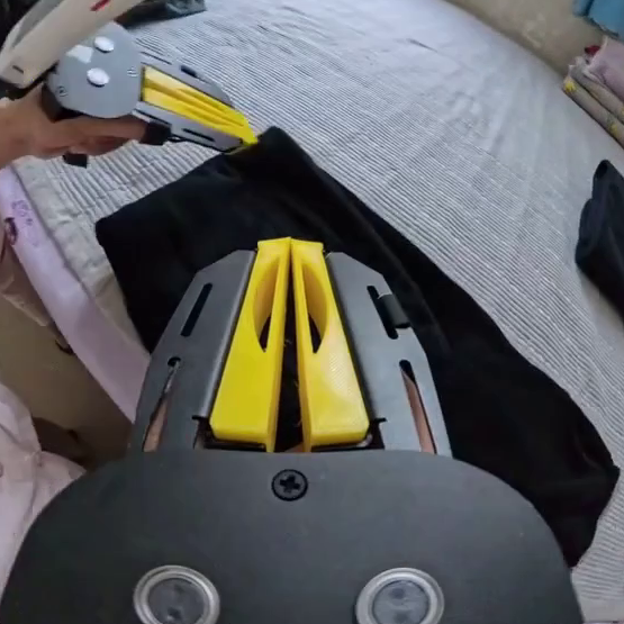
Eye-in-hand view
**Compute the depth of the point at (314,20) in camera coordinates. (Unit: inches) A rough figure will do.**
29 in.

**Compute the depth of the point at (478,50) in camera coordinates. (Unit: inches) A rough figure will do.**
39 in.

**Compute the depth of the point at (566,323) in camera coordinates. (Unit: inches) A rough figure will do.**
20 in.

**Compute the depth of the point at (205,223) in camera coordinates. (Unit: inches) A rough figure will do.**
14 in.

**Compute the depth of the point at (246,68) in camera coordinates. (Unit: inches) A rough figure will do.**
22 in.

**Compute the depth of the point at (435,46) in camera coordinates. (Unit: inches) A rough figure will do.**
34 in.

